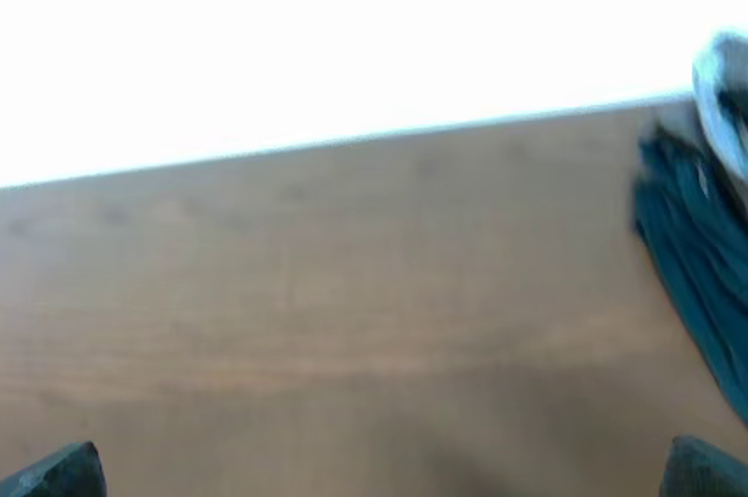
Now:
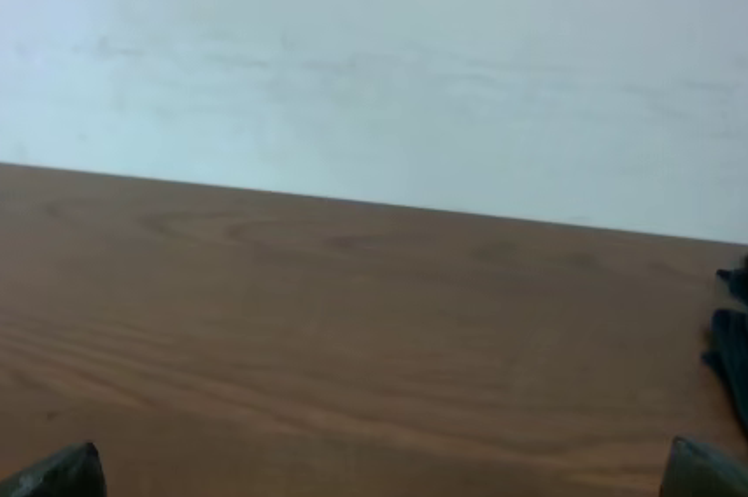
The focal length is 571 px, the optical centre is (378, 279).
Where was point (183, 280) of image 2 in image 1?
[157, 270]
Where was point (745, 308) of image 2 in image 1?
[656, 175]
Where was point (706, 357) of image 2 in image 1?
[630, 225]
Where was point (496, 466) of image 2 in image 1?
[461, 371]
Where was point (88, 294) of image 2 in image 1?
[77, 306]
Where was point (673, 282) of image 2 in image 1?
[600, 156]
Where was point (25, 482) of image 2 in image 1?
on the gripper
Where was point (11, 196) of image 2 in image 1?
out of view
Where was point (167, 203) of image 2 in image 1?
[120, 195]
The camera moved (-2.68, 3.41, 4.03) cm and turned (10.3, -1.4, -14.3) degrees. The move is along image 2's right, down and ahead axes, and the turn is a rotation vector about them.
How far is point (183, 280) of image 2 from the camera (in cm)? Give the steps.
Same point in image 1: (157, 270)
Lens distortion: small
Corrected for the turn = (157, 270) rotated by (-10.3, 1.4, 14.3) degrees = (168, 319)
Disparity in y = 319 - 280 = 39 px
Pixels from centre = 319 - 279 = 40 px
Depth = (focal length * move down - pixels from centre * move ahead) / disparity = (571 * 3.41 - 40 * 4.03) / 39 = (1947.11 - 161.2) / 39 = 1785.91 / 39 = 45.8 cm
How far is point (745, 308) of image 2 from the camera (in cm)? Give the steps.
Same point in image 1: (656, 175)
Lens distortion: small
Corrected for the turn = (656, 175) rotated by (-10.3, 1.4, 14.3) degrees = (676, 351)
Disparity in x = 676 - 745 = -69 px
Pixels from centre = 676 - 378 = 298 px
Depth = (focal length * move right - pixels from centre * move ahead) / disparity = (571 * (-2.68) - 298 * 4.03) / (-69) = (-1530.28 - 1200.94) / (-69) = -2731.22 / (-69) = 39.6 cm
